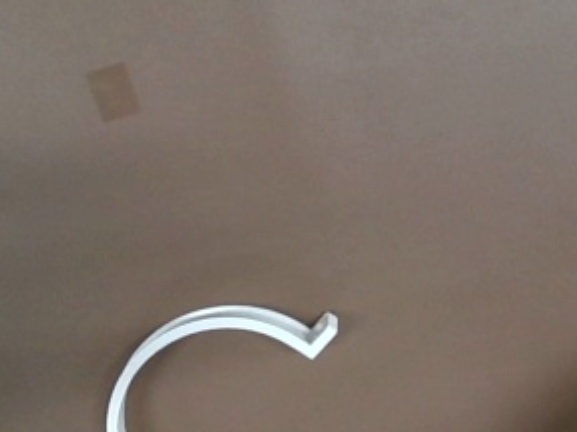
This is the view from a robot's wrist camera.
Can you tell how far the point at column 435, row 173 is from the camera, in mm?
485 millimeters
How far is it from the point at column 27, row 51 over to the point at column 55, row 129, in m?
0.045 meters
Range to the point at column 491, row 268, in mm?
498 millimeters
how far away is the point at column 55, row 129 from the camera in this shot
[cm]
47.4 centimeters
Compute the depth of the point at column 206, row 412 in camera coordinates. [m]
0.511 meters
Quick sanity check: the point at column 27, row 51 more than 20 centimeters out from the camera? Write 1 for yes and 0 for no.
1
